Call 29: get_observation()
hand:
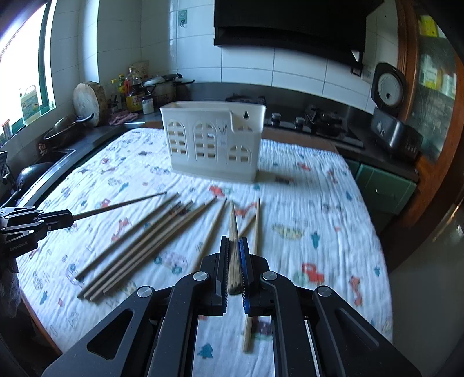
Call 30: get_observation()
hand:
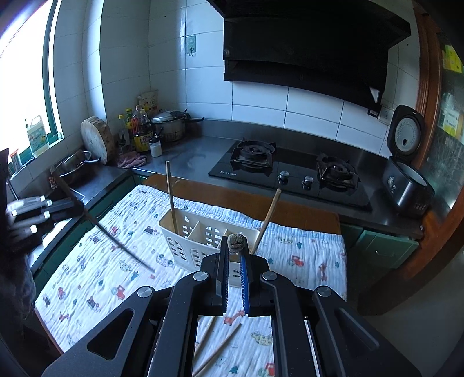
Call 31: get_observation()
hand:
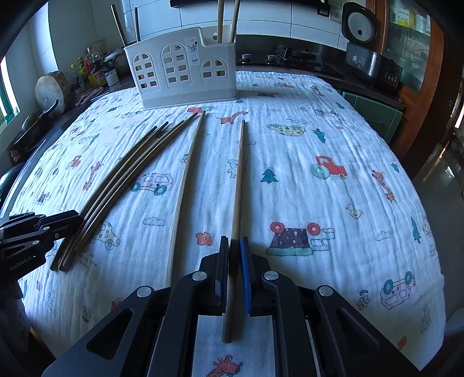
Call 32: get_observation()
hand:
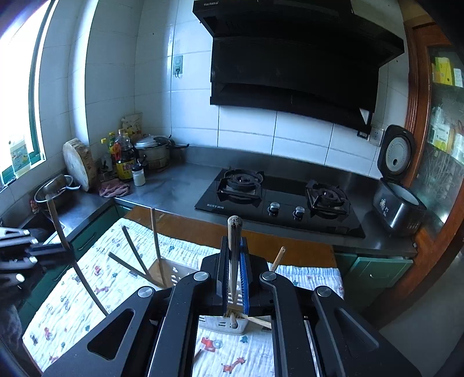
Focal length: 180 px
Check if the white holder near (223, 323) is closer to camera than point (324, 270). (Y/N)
Y
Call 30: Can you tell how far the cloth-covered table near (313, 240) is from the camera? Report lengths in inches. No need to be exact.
19 inches
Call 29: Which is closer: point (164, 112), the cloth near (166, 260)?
the cloth near (166, 260)
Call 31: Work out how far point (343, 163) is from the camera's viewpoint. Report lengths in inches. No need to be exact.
7 inches
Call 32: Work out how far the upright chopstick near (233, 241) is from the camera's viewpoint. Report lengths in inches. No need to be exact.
4 inches
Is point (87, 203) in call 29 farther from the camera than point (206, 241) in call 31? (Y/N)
Y
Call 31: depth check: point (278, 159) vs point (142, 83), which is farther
point (142, 83)
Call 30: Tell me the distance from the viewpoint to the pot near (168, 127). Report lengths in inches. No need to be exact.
39 inches
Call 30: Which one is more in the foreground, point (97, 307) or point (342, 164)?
point (97, 307)
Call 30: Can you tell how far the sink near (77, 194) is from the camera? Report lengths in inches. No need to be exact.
26 inches
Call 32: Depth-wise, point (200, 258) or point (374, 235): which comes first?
point (200, 258)
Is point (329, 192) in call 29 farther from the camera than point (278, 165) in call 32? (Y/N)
N
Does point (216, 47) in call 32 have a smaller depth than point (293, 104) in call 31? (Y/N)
N
